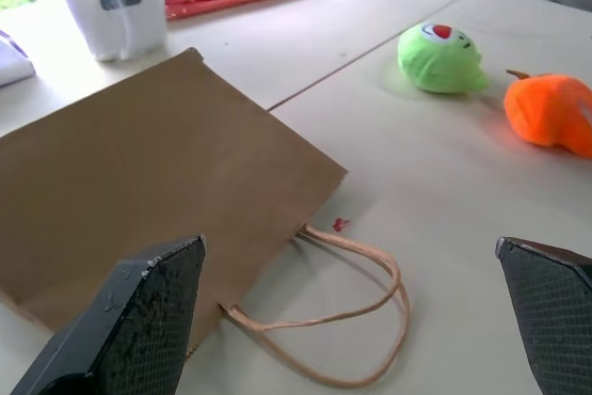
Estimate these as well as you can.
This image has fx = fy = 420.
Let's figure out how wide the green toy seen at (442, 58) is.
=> I'd estimate 7.9 cm.
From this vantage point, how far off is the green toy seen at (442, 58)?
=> It's 38.5 cm away.
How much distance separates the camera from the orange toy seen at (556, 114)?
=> Roughly 33.8 cm.
